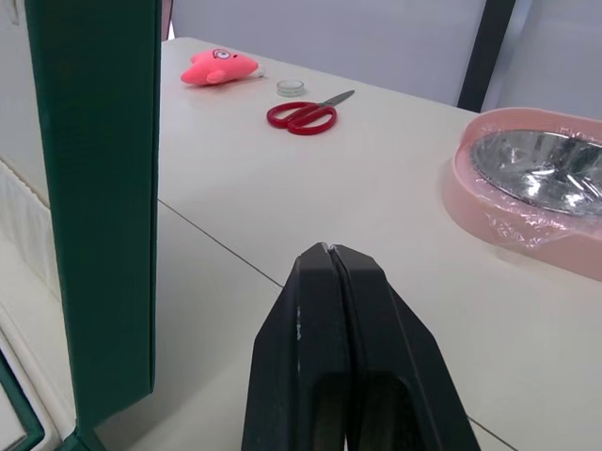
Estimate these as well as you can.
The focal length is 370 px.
<question>The surface at x=283, y=118 vs the surface at x=588, y=174: how much deeper into the scene is the first?</question>
<answer>14 cm</answer>
<question>Tell me the distance from the camera to the surface at x=87, y=350.</question>
<answer>11 cm</answer>
<question>I'm checking: the surface at x=209, y=84 further than 40 cm from the camera? Return a boolean.</question>
<answer>true</answer>
<question>how far is it the surface at x=209, y=84 to the surface at x=277, y=141</question>
<answer>21 cm</answer>
<question>which one closer to camera, the surface at x=351, y=289 or the surface at x=277, y=141?</question>
<answer>the surface at x=351, y=289</answer>
